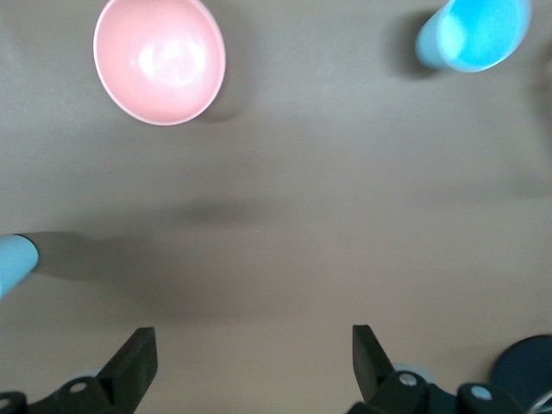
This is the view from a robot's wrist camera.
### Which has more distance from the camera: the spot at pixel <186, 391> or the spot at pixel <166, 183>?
The spot at pixel <186, 391>.

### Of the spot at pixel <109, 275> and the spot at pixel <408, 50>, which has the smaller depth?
The spot at pixel <408, 50>.

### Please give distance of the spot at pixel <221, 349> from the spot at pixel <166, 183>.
27.1 cm.

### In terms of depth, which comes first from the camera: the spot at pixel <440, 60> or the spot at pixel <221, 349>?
The spot at pixel <440, 60>.

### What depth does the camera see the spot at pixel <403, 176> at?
42.7 cm.

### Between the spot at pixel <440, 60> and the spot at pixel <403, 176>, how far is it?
14.0 cm.

